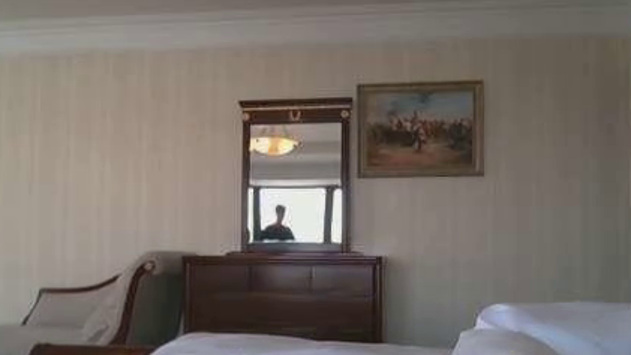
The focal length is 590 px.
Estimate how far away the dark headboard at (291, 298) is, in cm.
340.5
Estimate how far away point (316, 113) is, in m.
3.783
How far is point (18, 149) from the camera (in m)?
4.059
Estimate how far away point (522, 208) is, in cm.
368.5
